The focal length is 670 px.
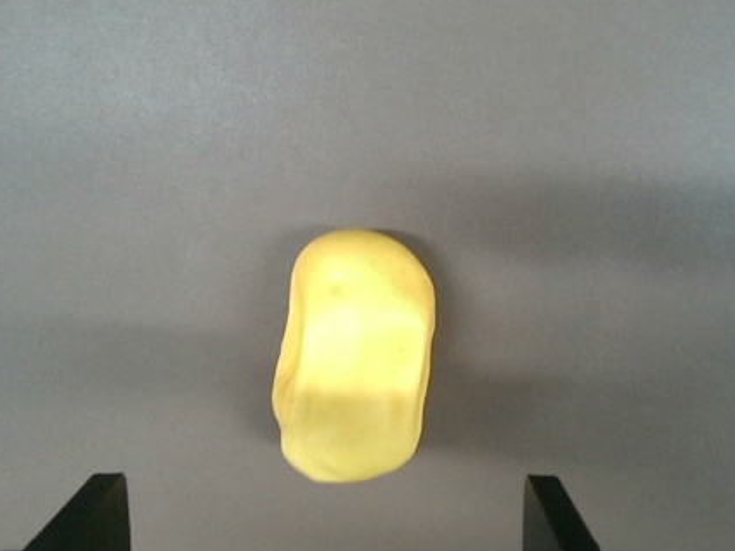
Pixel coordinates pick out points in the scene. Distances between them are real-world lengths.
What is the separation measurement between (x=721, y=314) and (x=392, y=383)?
5.18 inches

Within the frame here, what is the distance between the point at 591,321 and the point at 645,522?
88 mm

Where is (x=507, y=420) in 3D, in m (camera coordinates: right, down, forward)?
(0.056, 0.058, 0.269)

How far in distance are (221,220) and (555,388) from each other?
0.15 meters

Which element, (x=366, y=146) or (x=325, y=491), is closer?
(x=366, y=146)

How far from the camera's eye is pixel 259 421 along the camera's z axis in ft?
0.91

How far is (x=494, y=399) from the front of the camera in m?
0.27

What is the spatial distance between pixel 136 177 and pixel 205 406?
96 millimetres

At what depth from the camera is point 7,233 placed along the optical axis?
26.8 centimetres

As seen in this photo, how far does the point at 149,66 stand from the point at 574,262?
0.582 ft

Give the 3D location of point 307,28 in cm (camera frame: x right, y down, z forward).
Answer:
(-2.2, -9.1, 24.6)

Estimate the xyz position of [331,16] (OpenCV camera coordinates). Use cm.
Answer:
(-1.3, -9.5, 24.4)

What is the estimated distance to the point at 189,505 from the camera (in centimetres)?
28.5

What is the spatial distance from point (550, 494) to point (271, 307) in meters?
0.15

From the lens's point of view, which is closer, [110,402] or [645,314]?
[645,314]

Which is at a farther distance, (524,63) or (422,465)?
(422,465)

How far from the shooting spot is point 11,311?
0.901ft

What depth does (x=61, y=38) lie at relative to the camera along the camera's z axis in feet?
0.83

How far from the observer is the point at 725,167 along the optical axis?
244 millimetres

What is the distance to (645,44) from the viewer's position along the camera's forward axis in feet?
0.78

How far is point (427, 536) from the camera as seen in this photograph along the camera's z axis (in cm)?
28.1
